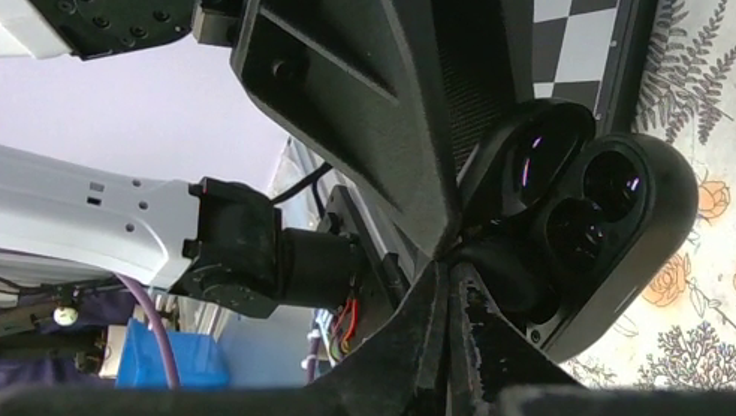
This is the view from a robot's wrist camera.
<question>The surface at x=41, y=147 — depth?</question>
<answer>29.2 inches.</answer>
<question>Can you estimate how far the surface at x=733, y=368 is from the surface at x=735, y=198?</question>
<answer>2.6 inches.</answer>
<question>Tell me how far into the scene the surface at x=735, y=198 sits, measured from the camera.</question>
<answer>9.6 inches.</answer>
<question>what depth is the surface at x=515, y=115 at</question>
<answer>5.2 inches.</answer>
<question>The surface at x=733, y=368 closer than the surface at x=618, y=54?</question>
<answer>Yes.</answer>
